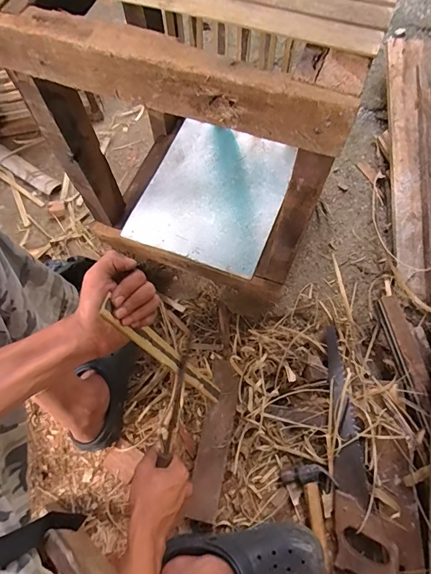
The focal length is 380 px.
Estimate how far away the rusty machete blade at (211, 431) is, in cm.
71.1
